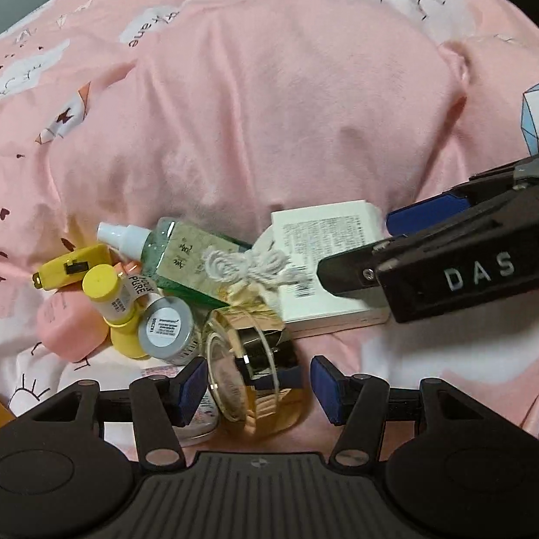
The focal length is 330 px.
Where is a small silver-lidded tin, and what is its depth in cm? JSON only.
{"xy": [166, 331], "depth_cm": 18.5}
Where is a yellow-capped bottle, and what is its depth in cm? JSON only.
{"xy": [105, 292], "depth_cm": 15.7}
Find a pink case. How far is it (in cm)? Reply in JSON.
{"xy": [67, 331], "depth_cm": 18.6}
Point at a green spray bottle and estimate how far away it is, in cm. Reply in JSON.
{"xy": [179, 257], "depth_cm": 18.7}
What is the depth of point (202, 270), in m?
0.186
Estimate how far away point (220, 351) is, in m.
0.152
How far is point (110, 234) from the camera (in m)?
0.188
